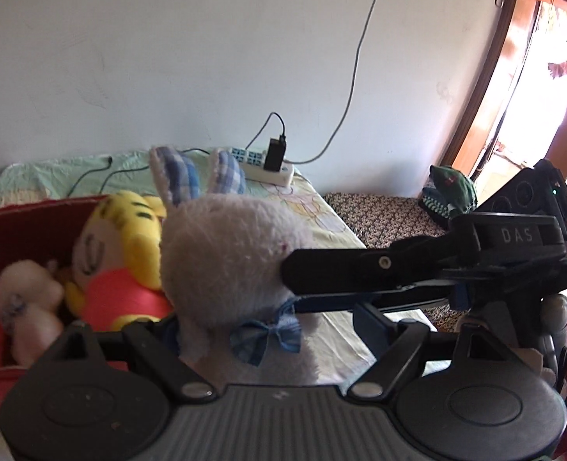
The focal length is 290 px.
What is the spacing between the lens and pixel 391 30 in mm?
701

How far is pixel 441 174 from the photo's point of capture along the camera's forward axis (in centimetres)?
105.0

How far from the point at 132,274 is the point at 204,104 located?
0.560 metres

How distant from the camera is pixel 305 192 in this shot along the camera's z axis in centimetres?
67.5

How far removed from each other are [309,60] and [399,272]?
0.745m

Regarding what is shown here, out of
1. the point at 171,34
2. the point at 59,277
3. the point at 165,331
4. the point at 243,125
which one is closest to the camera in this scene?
the point at 165,331

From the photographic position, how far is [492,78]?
37.12 inches

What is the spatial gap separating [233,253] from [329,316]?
332mm

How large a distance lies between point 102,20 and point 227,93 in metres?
0.366

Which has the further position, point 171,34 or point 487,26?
point 487,26

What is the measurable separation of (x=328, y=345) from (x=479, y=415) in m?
0.337

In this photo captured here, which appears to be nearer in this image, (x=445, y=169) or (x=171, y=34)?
(x=171, y=34)

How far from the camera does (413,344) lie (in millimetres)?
78

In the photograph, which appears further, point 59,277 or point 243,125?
point 243,125

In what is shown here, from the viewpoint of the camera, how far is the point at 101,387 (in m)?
0.052

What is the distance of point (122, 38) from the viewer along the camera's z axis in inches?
17.62

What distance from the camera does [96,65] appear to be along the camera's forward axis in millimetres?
456

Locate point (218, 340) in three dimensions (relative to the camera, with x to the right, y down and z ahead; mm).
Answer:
(-26, 43, 107)

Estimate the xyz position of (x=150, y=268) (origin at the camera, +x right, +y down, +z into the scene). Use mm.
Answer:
(-106, 30, 213)

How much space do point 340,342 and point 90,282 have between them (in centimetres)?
31.2

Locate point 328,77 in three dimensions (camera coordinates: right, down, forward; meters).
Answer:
(0.129, -0.436, 0.742)

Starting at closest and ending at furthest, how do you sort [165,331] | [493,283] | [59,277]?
1. [165,331]
2. [493,283]
3. [59,277]

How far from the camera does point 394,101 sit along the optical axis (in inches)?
35.46
